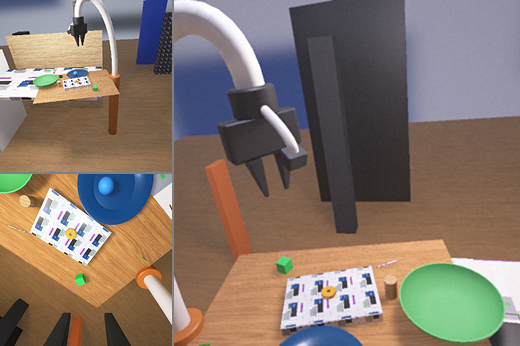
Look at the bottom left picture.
**Question:** What's the distance to the block at column 80, row 279 from the camera position in millimeters? No need to be exact.
**Answer:** 414 mm.

**Question:** What's the distance to the ball at column 106, row 185 from the camera position in millimeters? No need to be exact.
**Answer:** 276 mm.

**Question:** What's the distance to the book at column 65, row 219 from the camera position in millimeters? No need to be exact.
**Answer:** 333 mm.

**Question:** What's the distance to the cylinder at column 28, row 201 from the camera position in millimeters? No need to be exact.
**Answer:** 296 mm.

